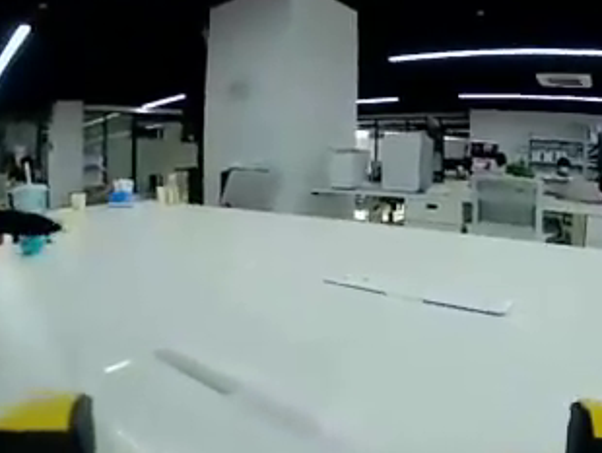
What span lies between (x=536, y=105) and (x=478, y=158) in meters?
1.332

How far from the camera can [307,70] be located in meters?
3.346

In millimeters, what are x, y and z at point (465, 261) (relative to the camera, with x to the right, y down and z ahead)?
(331, 71, 780)

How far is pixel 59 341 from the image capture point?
0.397 m

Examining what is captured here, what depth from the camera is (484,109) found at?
5496 millimetres

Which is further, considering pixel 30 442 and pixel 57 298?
pixel 57 298

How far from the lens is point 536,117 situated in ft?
17.029

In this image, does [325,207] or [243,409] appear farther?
[325,207]

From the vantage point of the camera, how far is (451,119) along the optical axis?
5.248m

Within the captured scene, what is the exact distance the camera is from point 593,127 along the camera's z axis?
4787mm

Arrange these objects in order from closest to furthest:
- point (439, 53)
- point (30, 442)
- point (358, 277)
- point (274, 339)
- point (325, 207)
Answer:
point (30, 442)
point (274, 339)
point (358, 277)
point (325, 207)
point (439, 53)

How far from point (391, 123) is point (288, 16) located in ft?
8.930

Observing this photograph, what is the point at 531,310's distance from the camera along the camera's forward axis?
1.633ft

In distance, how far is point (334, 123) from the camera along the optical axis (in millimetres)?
3703

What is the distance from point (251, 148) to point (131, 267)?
9.255 ft

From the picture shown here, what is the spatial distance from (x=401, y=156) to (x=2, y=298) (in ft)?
8.387

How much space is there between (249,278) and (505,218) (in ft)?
6.647

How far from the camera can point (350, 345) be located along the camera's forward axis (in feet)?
1.388

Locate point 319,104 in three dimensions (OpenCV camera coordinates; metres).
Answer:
(0.157, -1.080, 3.500)

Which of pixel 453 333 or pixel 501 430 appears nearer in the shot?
pixel 501 430

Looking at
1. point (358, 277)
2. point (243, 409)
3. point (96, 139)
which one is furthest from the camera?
point (96, 139)

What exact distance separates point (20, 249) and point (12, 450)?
1.013 meters

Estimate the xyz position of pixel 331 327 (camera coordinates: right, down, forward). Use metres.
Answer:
(0.035, 0.120, 0.473)
